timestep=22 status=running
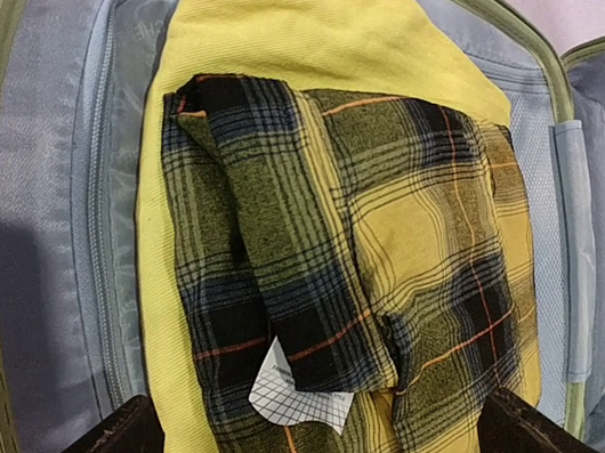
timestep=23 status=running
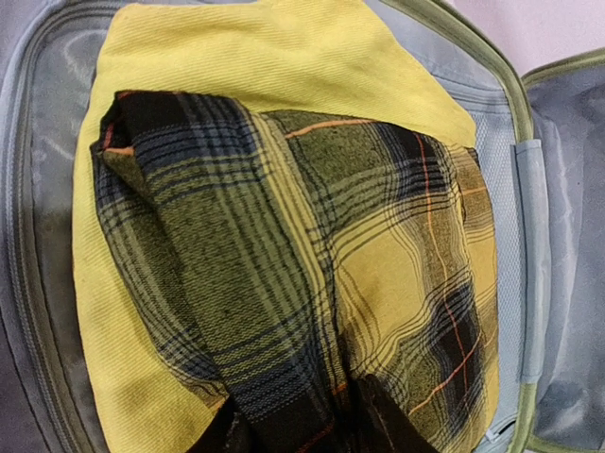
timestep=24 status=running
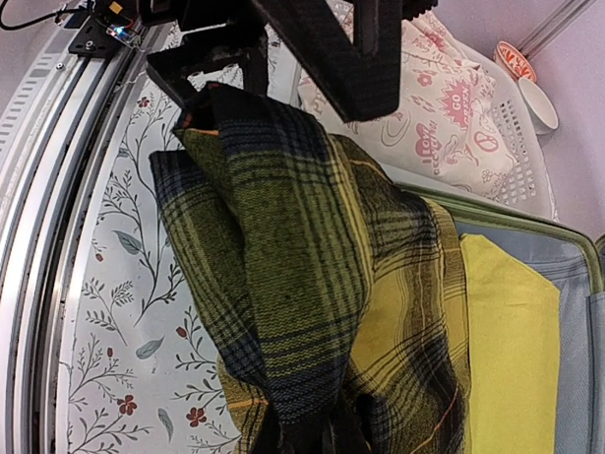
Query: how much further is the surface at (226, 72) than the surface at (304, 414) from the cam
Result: 311mm
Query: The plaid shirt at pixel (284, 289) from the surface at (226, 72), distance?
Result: 376mm
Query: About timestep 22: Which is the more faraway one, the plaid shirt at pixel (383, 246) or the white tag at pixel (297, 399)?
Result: The plaid shirt
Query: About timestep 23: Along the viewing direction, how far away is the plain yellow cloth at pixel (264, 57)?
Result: 118mm
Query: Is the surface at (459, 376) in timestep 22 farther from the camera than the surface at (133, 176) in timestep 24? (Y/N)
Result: N
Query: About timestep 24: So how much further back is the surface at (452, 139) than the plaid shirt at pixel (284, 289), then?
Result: 238mm
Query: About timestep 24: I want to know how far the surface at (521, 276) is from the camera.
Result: 288mm
